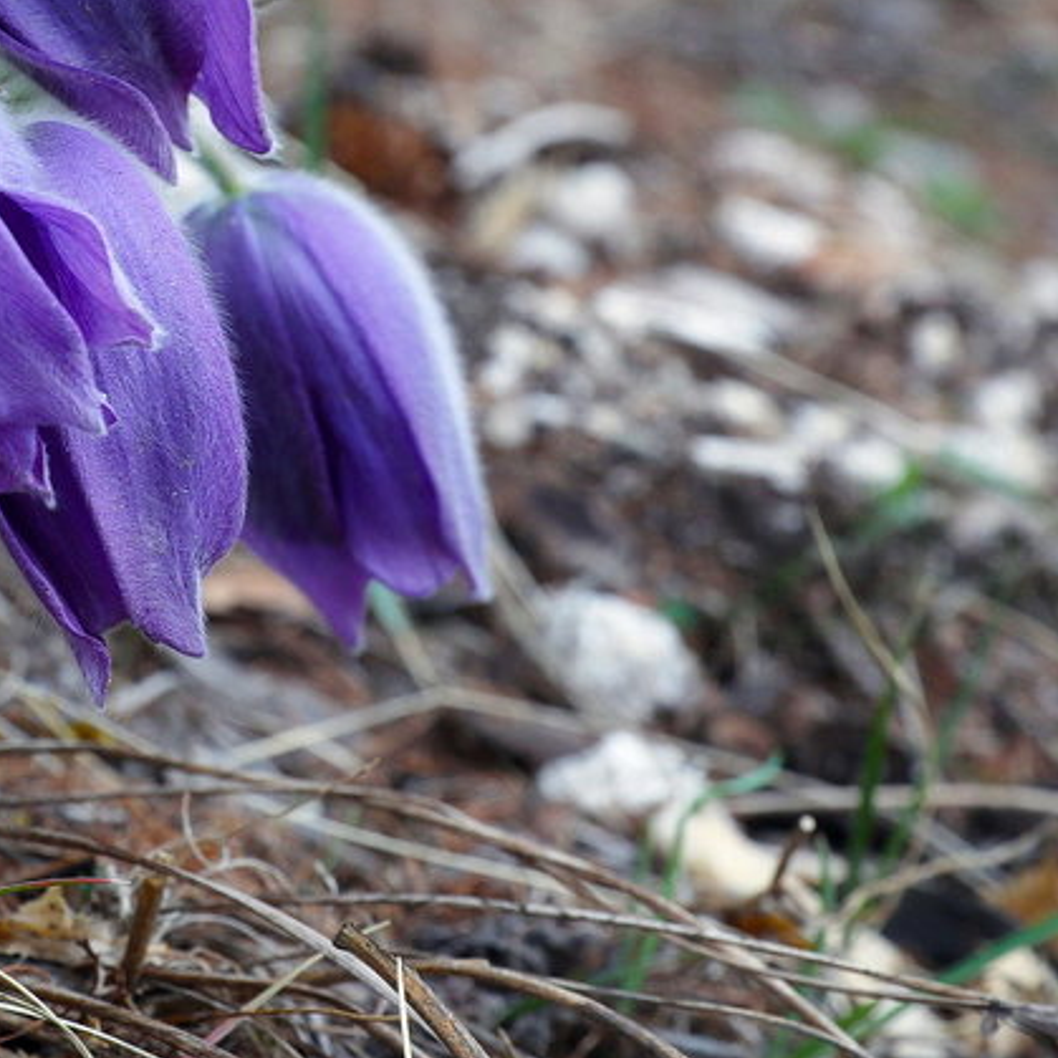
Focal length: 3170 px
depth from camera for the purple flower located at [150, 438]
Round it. 24 cm
